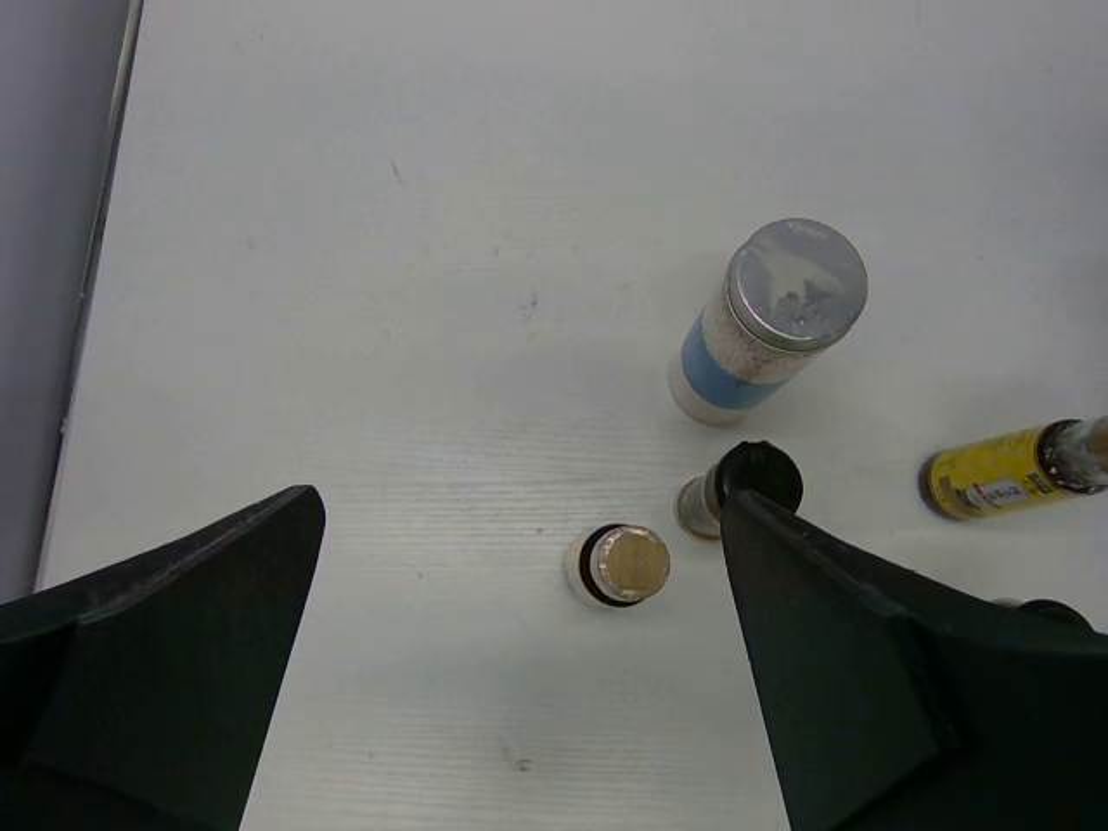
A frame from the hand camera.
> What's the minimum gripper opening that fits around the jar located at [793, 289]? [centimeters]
5.3
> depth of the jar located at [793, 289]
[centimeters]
28.0
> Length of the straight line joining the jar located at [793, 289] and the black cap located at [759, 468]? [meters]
0.081
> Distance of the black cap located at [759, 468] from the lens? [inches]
12.1
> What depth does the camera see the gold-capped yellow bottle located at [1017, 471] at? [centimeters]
32.8
